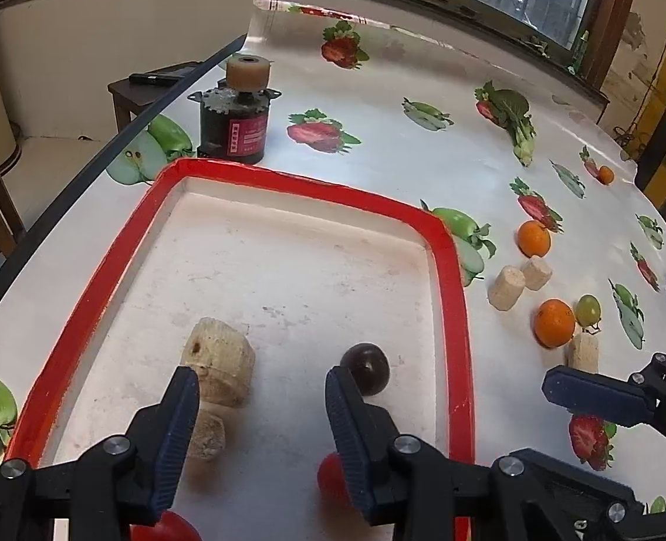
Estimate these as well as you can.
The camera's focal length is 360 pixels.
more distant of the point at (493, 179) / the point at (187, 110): the point at (493, 179)
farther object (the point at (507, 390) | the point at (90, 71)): the point at (90, 71)
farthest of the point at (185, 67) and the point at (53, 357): the point at (185, 67)
